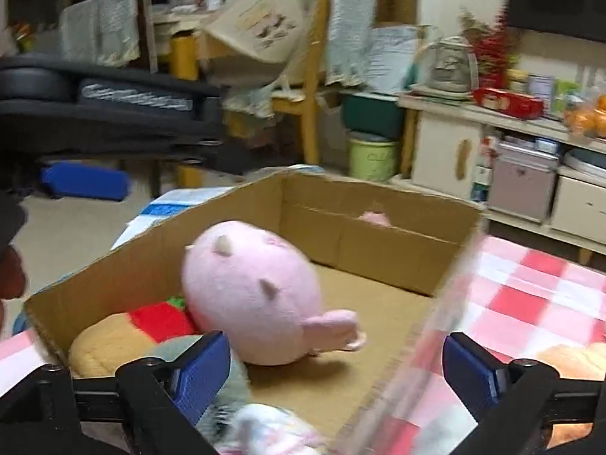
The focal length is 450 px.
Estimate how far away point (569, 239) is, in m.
1.33
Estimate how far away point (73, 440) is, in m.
0.06
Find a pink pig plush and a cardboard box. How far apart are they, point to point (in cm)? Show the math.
Pink pig plush: pixel (248, 285), depth ~ 29.4 cm
Cardboard box: pixel (407, 274), depth ~ 44.9 cm
Difference in the image plane ~ 13.2 cm
Depth difference = 44.9 - 29.4 = 15.5 cm
Distance = sqrt(difference in the image plane**2 + depth difference**2) = sqrt(13.2**2 + 15.5**2) = 20.4 cm
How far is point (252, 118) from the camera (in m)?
1.92
